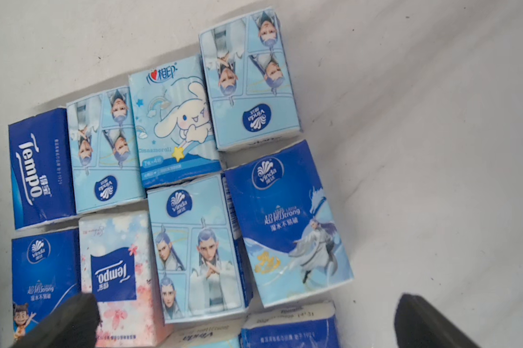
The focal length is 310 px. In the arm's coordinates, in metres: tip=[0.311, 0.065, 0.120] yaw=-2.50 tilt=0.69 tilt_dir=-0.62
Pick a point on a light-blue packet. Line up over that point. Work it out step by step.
Light-blue packet: at (107, 185)
Going straight down, the gripper lands at: (282, 262)
Error right in the image ≈ -0.113 m
Error up in the image ≈ 0.039 m
Image right, in the arm's axes = (cos(yaw), sin(yaw)) = (cos(-2.50), sin(-2.50)) = (-0.801, -0.598)
Image up, in the arm's axes = (-sin(yaw), cos(yaw)) = (0.598, -0.801)
Move = error right × image right + error up × image up = -0.113 × (-0.801, -0.598) + 0.039 × (0.598, -0.801) = (0.114, 0.036) m
Goal = tip + move = (0.311, 0.065) + (0.114, 0.036) = (0.425, 0.101) m
Distance to move = √(0.114² + 0.036²) = 0.120 m
Lined up before moving (within 0.02 m)? 0.120 ≥ 0.02, so no
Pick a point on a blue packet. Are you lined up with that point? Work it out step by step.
Blue packet: at (244, 59)
Going straight down, the gripper lands at: (282, 262)
Error right in the image ≈ -0.020 m
Error up in the image ≈ 0.110 m
Image right, in the arm's axes = (cos(yaw), sin(yaw)) = (cos(-2.50), sin(-2.50)) = (-0.801, -0.598)
Image up, in the arm's axes = (-sin(yaw), cos(yaw)) = (0.598, -0.801)
Move = error right × image right + error up × image up = -0.020 × (-0.801, -0.598) + 0.110 × (0.598, -0.801) = (0.082, -0.076) m
Goal = tip + move = (0.311, 0.065) + (0.082, -0.076) = (0.393, -0.011) m
Distance to move = √(0.082² + (-0.076)²) = 0.112 m
Lined up (within 0.02 m)? 0.112 ≥ 0.02, so no
